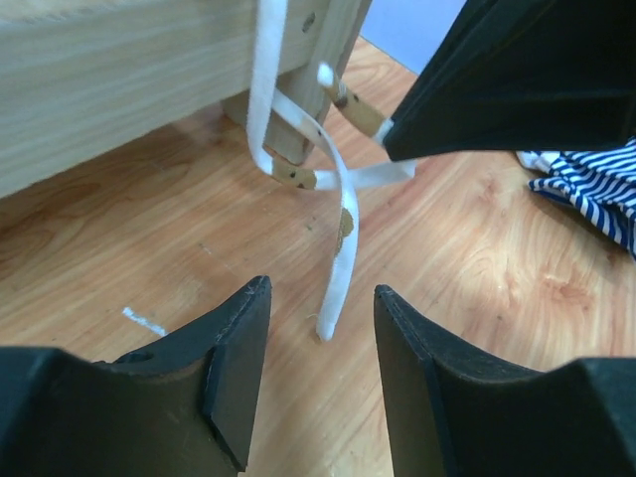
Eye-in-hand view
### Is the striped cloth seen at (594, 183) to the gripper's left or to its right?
The answer is right.

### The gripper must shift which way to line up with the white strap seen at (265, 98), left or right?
Going by the photo, left.

